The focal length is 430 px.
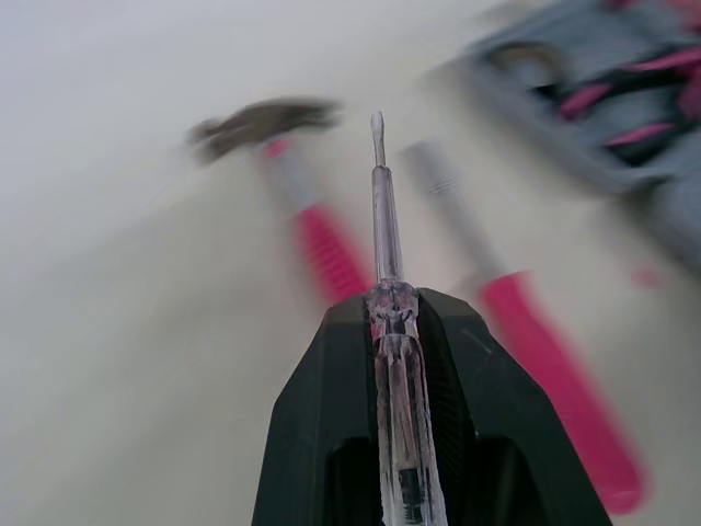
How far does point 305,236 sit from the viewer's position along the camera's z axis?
0.191 m

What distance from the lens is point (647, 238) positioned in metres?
0.187

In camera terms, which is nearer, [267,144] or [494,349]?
[494,349]

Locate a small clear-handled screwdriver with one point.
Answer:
(378, 218)

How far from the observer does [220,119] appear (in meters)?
0.236

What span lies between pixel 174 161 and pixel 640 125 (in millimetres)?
235

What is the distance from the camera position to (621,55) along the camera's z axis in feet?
0.781

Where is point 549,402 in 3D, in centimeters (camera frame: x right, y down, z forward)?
(2.8, 2.0, 6.2)

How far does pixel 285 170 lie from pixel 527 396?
0.177 meters

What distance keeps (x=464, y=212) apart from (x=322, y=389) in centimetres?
15.2

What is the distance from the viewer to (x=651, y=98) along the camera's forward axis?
22.0cm

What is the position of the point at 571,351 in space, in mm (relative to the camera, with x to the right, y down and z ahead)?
(86, 34, 169)

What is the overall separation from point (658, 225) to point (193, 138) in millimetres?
229

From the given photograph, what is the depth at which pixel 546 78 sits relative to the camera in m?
0.229

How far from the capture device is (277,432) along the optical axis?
6.1 centimetres

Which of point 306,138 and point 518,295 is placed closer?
point 518,295

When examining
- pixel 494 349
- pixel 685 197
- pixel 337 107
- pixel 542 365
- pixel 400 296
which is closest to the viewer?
pixel 494 349

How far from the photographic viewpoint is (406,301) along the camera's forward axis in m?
0.092
